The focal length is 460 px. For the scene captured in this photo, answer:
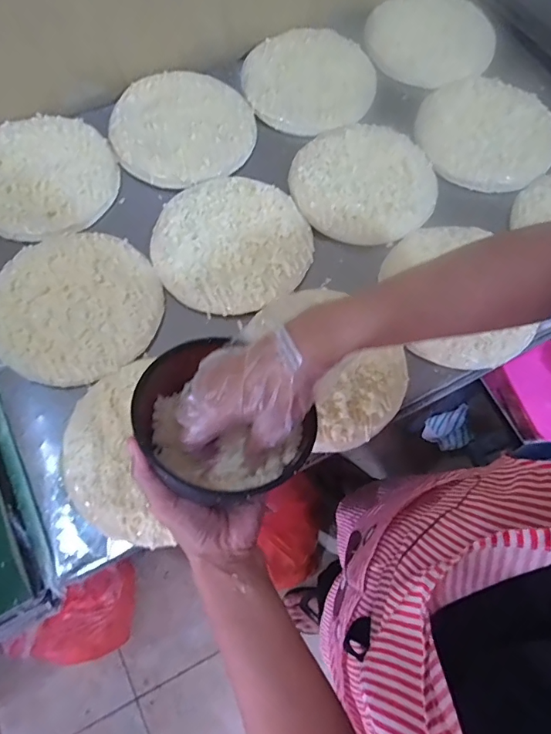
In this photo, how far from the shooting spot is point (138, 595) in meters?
1.13

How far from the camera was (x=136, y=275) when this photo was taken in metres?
0.57

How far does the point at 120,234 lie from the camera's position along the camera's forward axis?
640 mm

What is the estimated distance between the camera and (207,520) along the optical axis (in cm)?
36.8

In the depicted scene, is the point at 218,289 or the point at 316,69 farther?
the point at 316,69

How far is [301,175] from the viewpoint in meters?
0.64

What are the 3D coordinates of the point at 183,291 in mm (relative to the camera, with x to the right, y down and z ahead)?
(-115, -94, 576)

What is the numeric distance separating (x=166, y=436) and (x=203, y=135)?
0.47m

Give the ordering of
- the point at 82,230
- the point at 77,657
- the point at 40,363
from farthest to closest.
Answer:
the point at 77,657 > the point at 82,230 > the point at 40,363

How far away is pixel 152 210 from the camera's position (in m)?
0.64

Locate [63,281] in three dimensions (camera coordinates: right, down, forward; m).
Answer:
(-0.259, -0.105, 0.564)

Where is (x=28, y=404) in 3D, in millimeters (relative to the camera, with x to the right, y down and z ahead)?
(-284, 43, 531)

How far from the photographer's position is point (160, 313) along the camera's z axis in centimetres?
57.2

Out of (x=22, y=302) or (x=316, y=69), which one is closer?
(x=22, y=302)

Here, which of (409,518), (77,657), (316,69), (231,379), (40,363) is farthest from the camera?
(77,657)

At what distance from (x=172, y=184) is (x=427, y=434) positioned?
2.505ft

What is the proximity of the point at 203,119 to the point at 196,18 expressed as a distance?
14.5 cm

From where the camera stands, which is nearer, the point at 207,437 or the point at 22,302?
the point at 207,437

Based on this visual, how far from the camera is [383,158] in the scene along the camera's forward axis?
65.4 cm

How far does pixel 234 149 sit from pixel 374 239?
0.24m

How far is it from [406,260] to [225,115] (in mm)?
346

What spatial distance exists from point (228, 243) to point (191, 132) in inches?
7.65

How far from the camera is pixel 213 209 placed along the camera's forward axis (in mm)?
613
